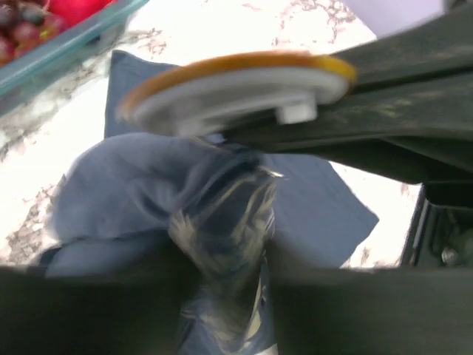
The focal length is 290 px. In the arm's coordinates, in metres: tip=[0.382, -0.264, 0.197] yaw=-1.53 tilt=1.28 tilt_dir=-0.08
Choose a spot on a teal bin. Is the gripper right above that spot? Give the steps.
Teal bin: at (25, 77)
Spot straight below the gripper: (226, 217)
Gap right in the image: about -0.137 m
Gap up in the image: about 0.121 m
Image right, in the arm's axes = (cos(yaw), sin(yaw)) = (cos(-1.53), sin(-1.53)) = (0.041, -0.999)
Image up, in the arm's axes = (-sin(yaw), cos(yaw)) = (0.999, 0.041)
Move = gap right * image right + gap up * image up = -0.137 * (0.041, -0.999) + 0.121 * (0.999, 0.041) = (0.115, 0.142) m
New position = tip + move = (0.382, -0.264) + (0.115, 0.142) = (0.497, -0.122) m
Length of the move = sqrt(0.115^2 + 0.142^2) = 0.183 m
Lined up (within 0.02 m)? 0.183 >= 0.02, so no
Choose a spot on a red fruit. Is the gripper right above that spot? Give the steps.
Red fruit: at (25, 32)
Spot straight below the gripper: (226, 217)
Gap right in the image: about -0.147 m
Gap up in the image: about 0.165 m
Image right, in the arm's axes = (cos(yaw), sin(yaw)) = (cos(-1.53), sin(-1.53)) = (0.041, -0.999)
Image up, in the arm's axes = (-sin(yaw), cos(yaw)) = (0.999, 0.041)
Move = gap right * image right + gap up * image up = -0.147 * (0.041, -0.999) + 0.165 * (0.999, 0.041) = (0.159, 0.154) m
New position = tip + move = (0.382, -0.264) + (0.159, 0.154) = (0.541, -0.110) m
Length of the move = sqrt(0.159^2 + 0.154^2) = 0.221 m
Lined up (within 0.02 m)? 0.221 >= 0.02, so no
